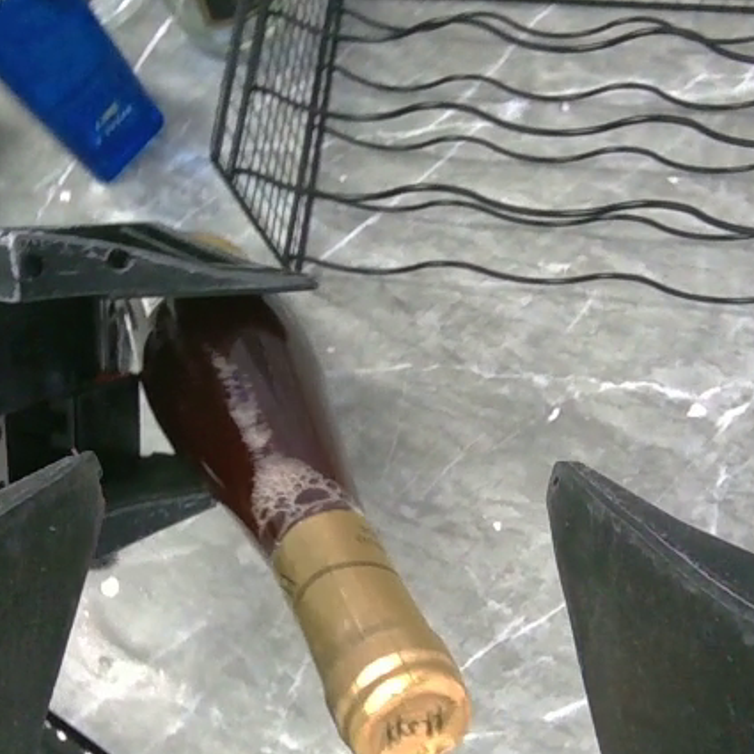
Q1. Is the gold cap seen at (385, 666)'s pixel column index in the image higher than the amber bottle seen at (235, 391)'s?
A1. yes

Q2. In the camera image, which one lacks the other on its left side: the gold cap seen at (385, 666) or the amber bottle seen at (235, 391)?
A2. the amber bottle

Q3. Starting at the camera, which would the arm touch after the shorter straight move, the gold cap seen at (385, 666) or the amber bottle seen at (235, 391)?
A3. the gold cap

Q4. Which way should the camera pan to bring the rack seen at (664, 123) to the middle of the frame: right or left?
A4. right

Q5. In 'the amber bottle seen at (235, 391) is ___ the camera than the gold cap seen at (385, 666)', which phrase, farther from or closer to, would make the sentence wrong?
A5. closer to

